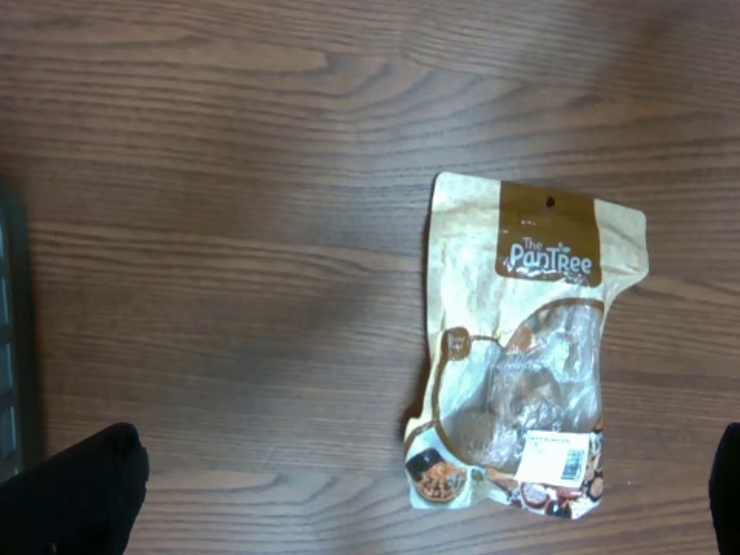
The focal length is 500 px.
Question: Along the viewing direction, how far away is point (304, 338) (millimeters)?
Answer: 341 millimeters

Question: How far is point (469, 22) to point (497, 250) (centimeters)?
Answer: 14.9 centimeters

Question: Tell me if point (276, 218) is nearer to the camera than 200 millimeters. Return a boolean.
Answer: false

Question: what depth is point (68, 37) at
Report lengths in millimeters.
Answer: 309 millimeters

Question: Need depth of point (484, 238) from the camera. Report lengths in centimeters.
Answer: 31.9 centimeters

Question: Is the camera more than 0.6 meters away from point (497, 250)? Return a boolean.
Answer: false

